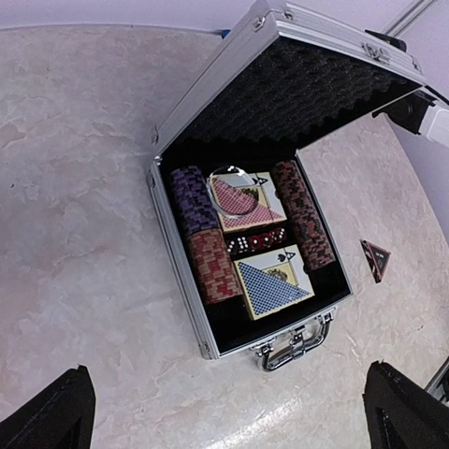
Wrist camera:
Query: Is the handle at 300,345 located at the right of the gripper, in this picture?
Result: Yep.
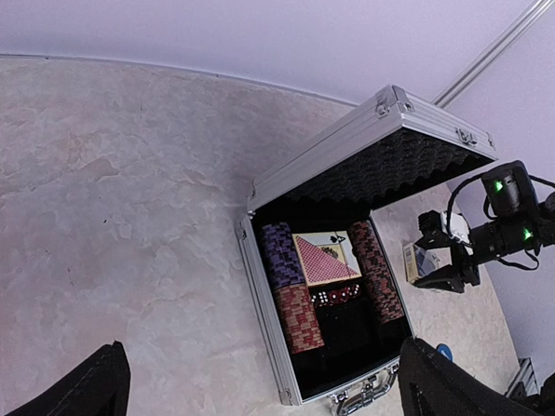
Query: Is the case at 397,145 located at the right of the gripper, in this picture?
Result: Yep.
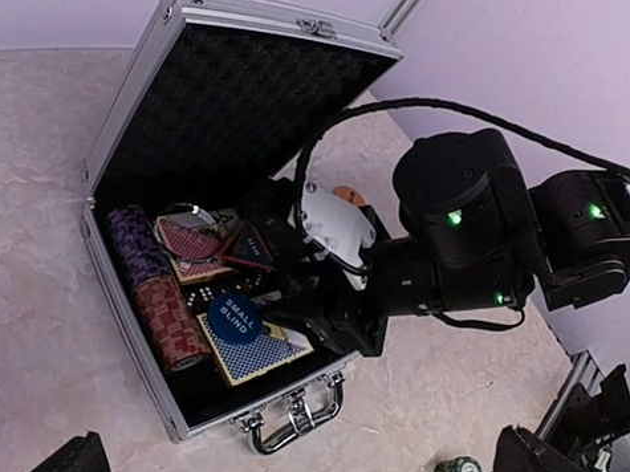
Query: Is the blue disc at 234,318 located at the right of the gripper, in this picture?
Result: Nope.
